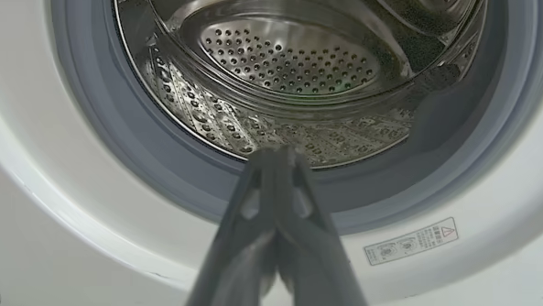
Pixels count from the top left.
Camera distance of pixel <513, 193>? I need it in cm. Digits only. 35.1
Camera distance of pixel <526, 155>? I need it in cm. Digits only. 33.1
Camera distance of pixel <457, 302>? I need it in cm. Digits only. 40.3
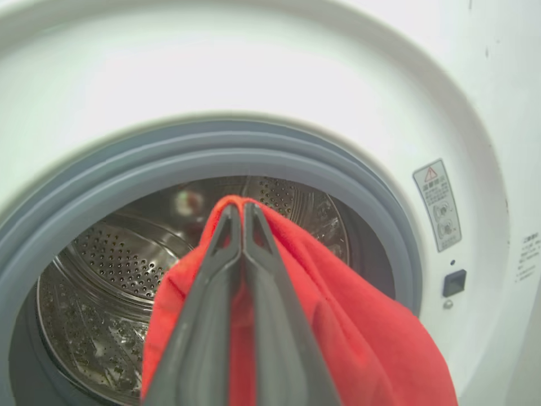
Camera distance of the washing machine located at <227, 67>? I need it in cm. Digits only. 14.0
Camera distance of pixel <461, 201>? I need it in cm. Digits only. 22.8
Camera distance of pixel <79, 93>? I need it in cm. Digits only. 12.3
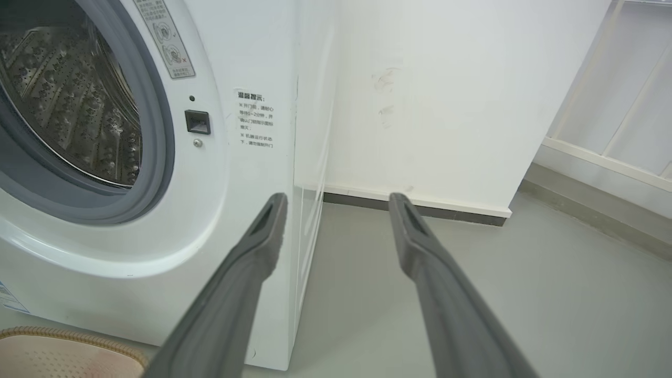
Camera distance of pixel <571, 176>? I need it in cm. Digits only. 126.7
Camera distance of pixel <393, 69>? I need it in cm. Digits only. 74.1
Camera distance of pixel <71, 311>? I need it in cm. Digits only. 44.1
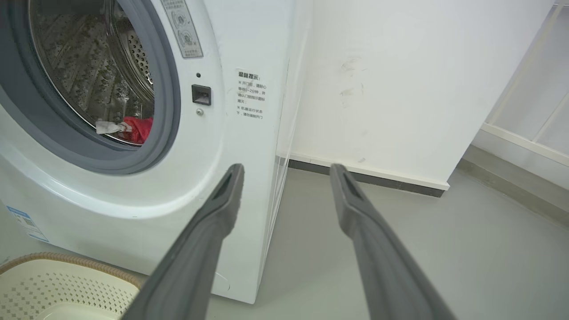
Camera distance of pixel <190, 57>? I need it in cm. Digits only. 23.9
Camera distance of pixel <514, 200>? I need it in cm. Digits only. 99.1
Camera distance of the clothes located at <138, 129>? I need it in cm. Digits only. 46.3
